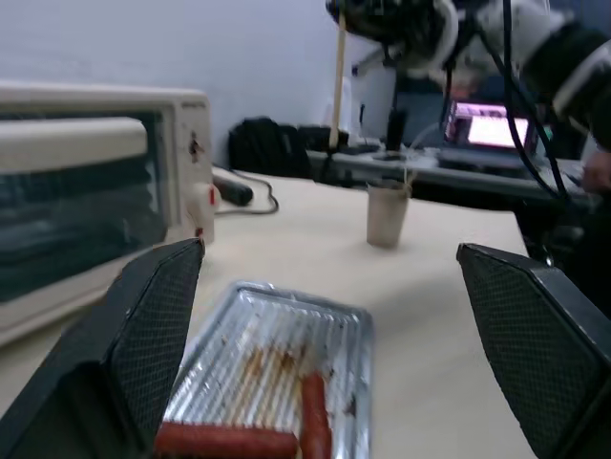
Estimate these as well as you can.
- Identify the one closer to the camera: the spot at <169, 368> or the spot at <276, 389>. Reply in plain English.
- the spot at <169, 368>
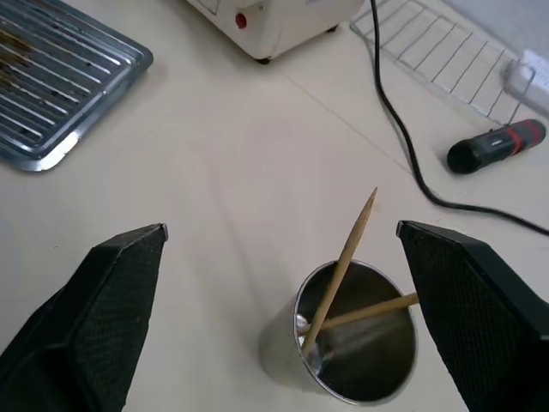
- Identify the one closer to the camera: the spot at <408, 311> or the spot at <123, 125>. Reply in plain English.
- the spot at <408, 311>
